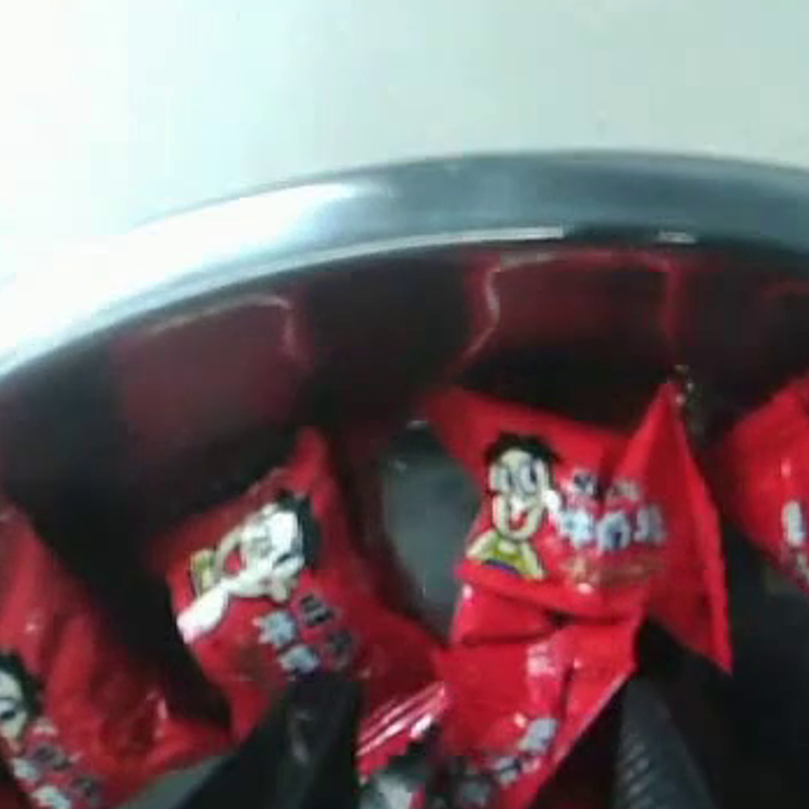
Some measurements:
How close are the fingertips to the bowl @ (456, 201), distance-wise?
~5.8 centimetres.
